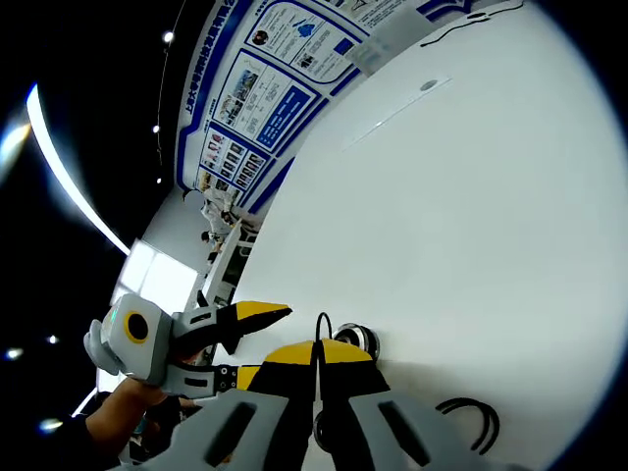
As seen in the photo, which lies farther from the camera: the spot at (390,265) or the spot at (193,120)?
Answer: The spot at (193,120).
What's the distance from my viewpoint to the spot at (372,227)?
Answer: 0.224 m.
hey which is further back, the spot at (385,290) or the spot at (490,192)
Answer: The spot at (385,290).
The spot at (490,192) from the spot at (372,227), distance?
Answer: 0.132 m.
